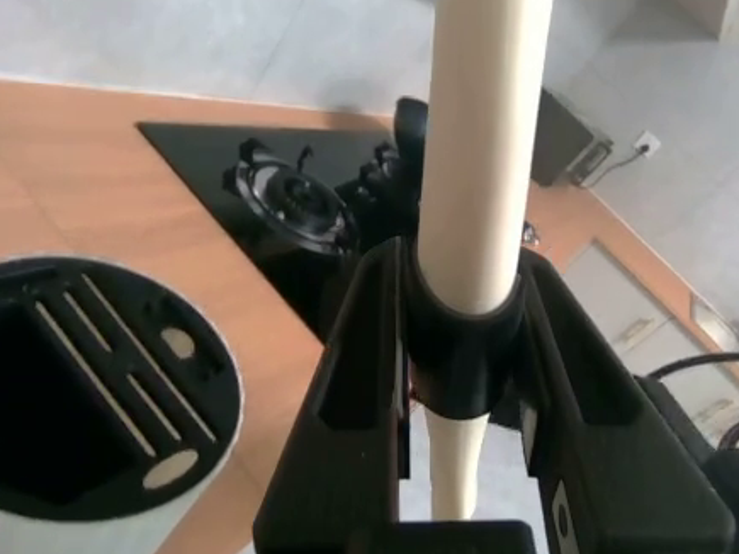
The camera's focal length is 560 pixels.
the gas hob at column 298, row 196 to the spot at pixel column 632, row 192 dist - 1.5 m
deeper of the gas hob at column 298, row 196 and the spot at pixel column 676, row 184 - The spot at pixel column 676, row 184
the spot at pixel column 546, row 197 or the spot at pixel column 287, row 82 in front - The spot at pixel column 287, row 82
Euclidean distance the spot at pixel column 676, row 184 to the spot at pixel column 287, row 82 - 1.4 m
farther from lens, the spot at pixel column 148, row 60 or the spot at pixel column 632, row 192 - The spot at pixel column 632, row 192
